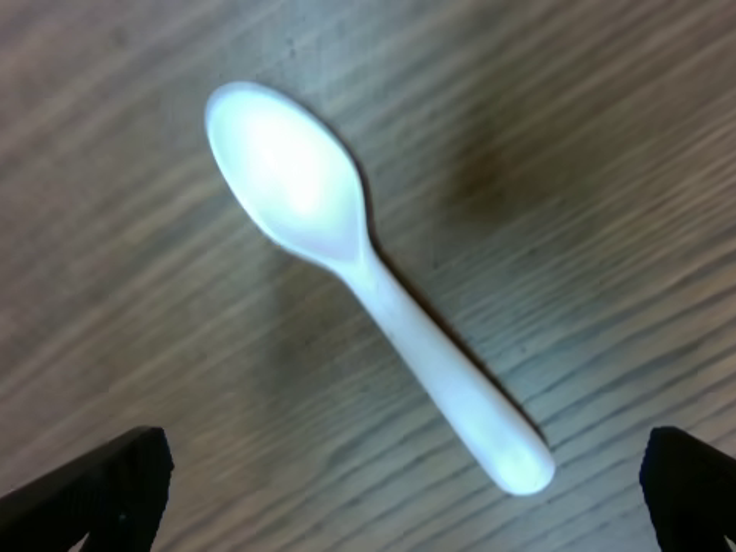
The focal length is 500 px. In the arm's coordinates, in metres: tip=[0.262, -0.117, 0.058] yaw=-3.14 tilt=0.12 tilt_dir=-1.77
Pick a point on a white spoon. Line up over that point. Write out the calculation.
White spoon: at (374, 292)
Going straight down, the gripper lands at: (394, 326)
Gap right in the picture ≈ -0.006 m
Gap up in the picture ≈ 0.011 m
Picture right, in the arm's axes = (cos(yaw), sin(yaw)) = (cos(-3.14), sin(-3.14)) = (-1.000, -0.002)
Picture up, in the arm's axes = (-sin(yaw), cos(yaw)) = (0.002, -1.000)
Move = gap right × picture right + gap up × picture up = -0.006 × (-1.000, -0.002) + 0.011 × (0.002, -1.000) = (0.006, -0.011) m
New position = tip + move = (0.262, -0.117) + (0.006, -0.011) = (0.268, -0.128) m
Length of the move = √(0.006² + (-0.011)²) = 0.013 m
Lined up before the move (within 0.02 m)? 0.013 < 0.02, so yes
